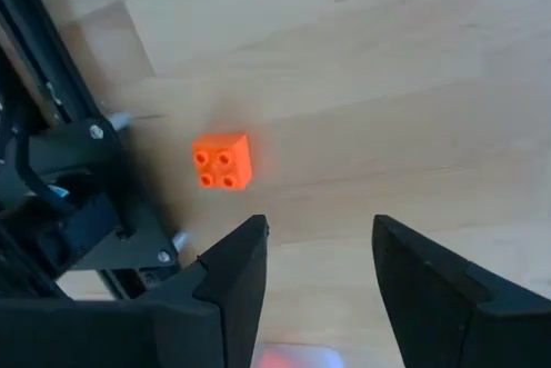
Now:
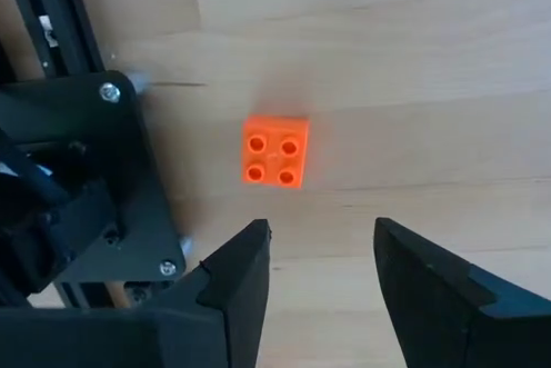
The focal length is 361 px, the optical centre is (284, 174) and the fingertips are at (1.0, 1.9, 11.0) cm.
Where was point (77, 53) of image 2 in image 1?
[74, 106]
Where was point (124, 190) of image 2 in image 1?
[122, 200]
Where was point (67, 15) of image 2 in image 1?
[64, 79]
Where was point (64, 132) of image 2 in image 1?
[75, 162]
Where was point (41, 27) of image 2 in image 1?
[49, 90]
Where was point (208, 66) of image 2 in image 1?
[167, 101]
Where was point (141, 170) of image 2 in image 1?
[129, 184]
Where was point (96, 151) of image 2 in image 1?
[97, 174]
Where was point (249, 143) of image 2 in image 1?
[196, 158]
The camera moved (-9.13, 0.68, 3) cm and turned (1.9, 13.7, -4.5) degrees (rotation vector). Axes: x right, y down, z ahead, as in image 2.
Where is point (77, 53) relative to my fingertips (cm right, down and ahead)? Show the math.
In image 1: (74, 106)
Lens distortion: small
Corrected for the turn = (74, 106) rotated by (-1.9, -13.7, 4.5) degrees = (-54, 83)
Disparity in x = -54 − 77 = -131 px
Pixels from centre = -54 − 284 = -338 px
Depth = (focal length × move right − pixels from centre × move ahead) ÷ disparity = (361 × (-9.13) − (-338) × 3) ÷ (-131) = (-3295.93 − (-1014)) ÷ (-131) = -2281.93 ÷ (-131) = 17.4 cm
Right of the camera = (x − centre x) × depth ÷ focal length = (77 − 284) × 17.4 ÷ 361 = -10.0 cm
Down from the camera = (y − centre y) × depth ÷ focal length = (53 − 174) × 17.4 ÷ 361 = -5.8 cm
Offset = (right, down, depth) − fingertips = (-10.0, -5.8, 17.4) − (1.0, 1.9, 11.0) = (-11.0, -7.7, 6.4) cm
Between the fingers? no
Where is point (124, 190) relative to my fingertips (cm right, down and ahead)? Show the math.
In image 1: (122, 200)
Lens distortion: small
Corrected for the turn = (122, 200) rotated by (-1.9, -13.7, 4.5) degrees = (0, 199)
Disparity in x = 0 − 124 = -124 px
Pixels from centre = 0 − 284 = -284 px
Depth = (focal length × move right − pixels from centre × move ahead) ÷ disparity = (361 × (-9.13) − (-284) × 3) ÷ (-124) = (-3295.93 − (-852)) ÷ (-124) = -2443.93 ÷ (-124) = 19.7 cm
Right of the camera = (x − centre x) × depth ÷ focal length = (124 − 284) × 19.7 ÷ 361 = -8.7 cm
Down from the camera = (y − centre y) × depth ÷ focal length = (190 − 174) × 19.7 ÷ 361 = 0.9 cm
Offset = (right, down, depth) − fingertips = (-8.7, 0.9, 19.7) − (1.0, 1.9, 11.0) = (-9.7, -1.0, 8.7) cm
Between the fingers? no
